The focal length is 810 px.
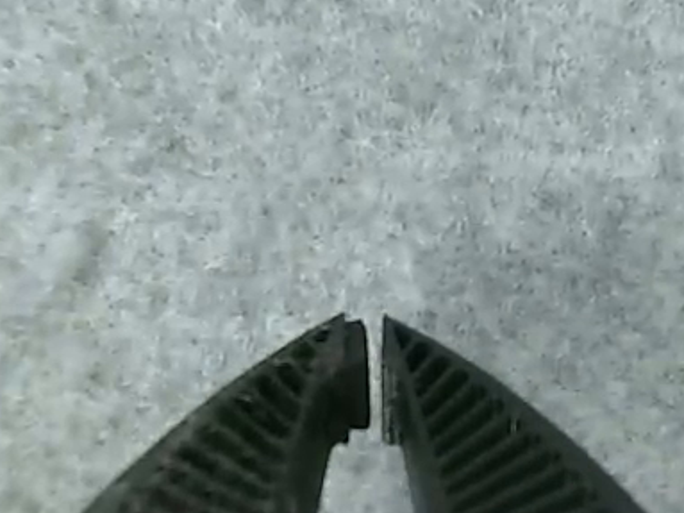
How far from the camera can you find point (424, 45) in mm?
143

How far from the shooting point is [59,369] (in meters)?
0.151

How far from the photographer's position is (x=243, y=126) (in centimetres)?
14.5

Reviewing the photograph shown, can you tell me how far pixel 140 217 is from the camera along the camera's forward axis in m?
0.148

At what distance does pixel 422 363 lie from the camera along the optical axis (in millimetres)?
124

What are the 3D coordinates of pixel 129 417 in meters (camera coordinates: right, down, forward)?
(-0.038, 0.029, 0.152)

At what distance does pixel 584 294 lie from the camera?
0.476 feet

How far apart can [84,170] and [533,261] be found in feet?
0.266

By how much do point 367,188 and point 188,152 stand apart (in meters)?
0.032

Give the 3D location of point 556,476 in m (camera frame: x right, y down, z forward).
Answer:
(0.025, 0.026, 0.095)

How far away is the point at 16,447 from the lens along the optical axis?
0.501 feet

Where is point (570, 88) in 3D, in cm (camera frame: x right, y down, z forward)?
(4.1, -3.0, 14.2)

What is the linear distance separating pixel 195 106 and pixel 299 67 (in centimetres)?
1.9

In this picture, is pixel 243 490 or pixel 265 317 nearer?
pixel 243 490

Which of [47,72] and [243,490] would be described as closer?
[243,490]

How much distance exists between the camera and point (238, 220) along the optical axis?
14.7 cm

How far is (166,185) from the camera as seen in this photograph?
0.483ft

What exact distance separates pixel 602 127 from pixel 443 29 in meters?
0.034

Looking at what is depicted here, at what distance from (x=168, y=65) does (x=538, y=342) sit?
0.270ft

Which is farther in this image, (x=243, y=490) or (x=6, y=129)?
(x=6, y=129)

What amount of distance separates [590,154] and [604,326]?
0.031 meters
